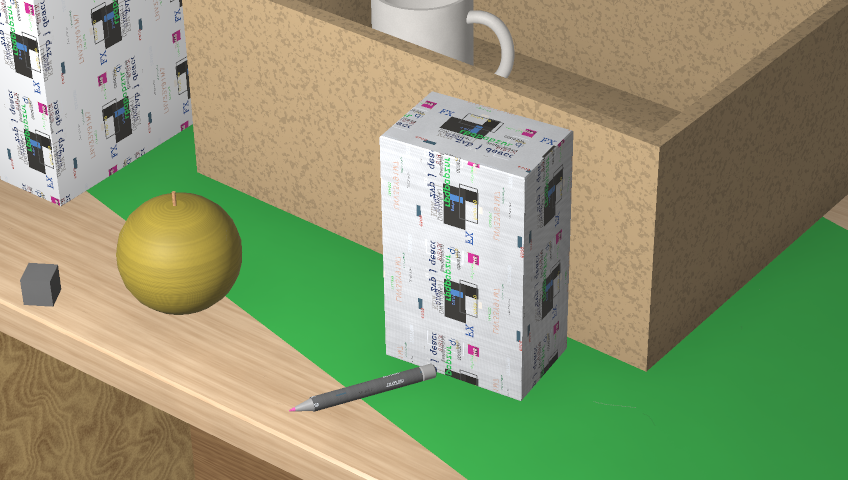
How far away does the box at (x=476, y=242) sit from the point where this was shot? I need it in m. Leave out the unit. 1.3
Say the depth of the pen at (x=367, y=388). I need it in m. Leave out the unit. 1.3
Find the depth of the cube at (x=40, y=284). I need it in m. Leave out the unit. 1.4
